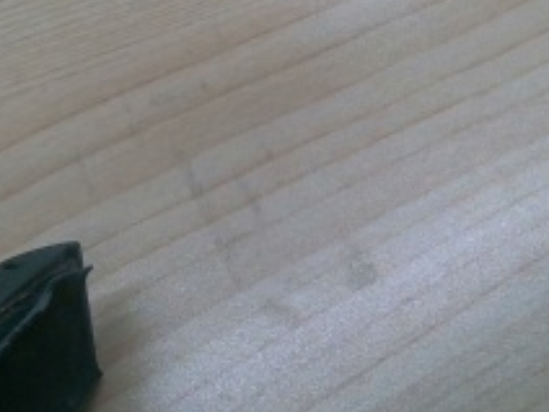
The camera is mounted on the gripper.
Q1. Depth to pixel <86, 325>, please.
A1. Roughly 90 millimeters.

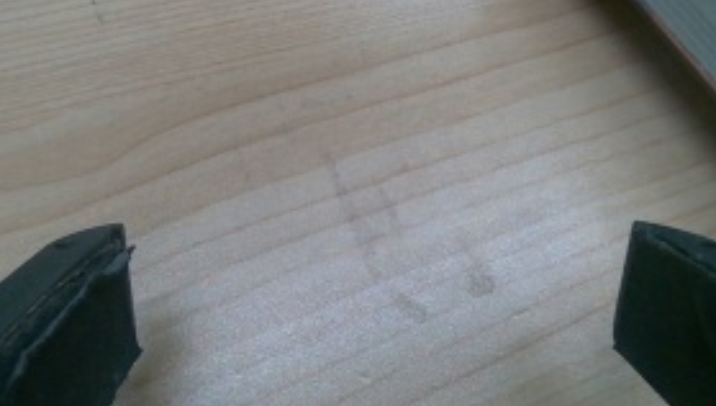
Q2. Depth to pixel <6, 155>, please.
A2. Roughly 120 millimeters.

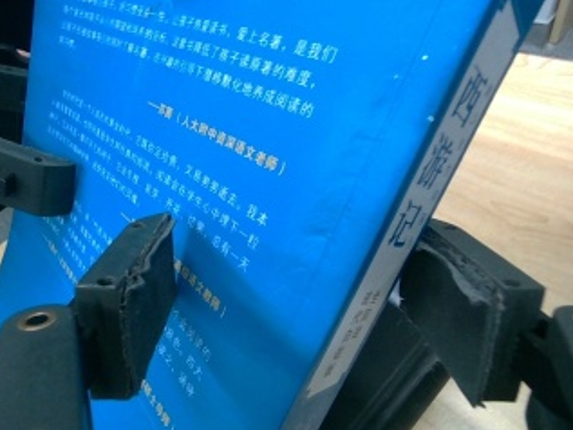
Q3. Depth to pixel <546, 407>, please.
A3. Roughly 64 millimeters.

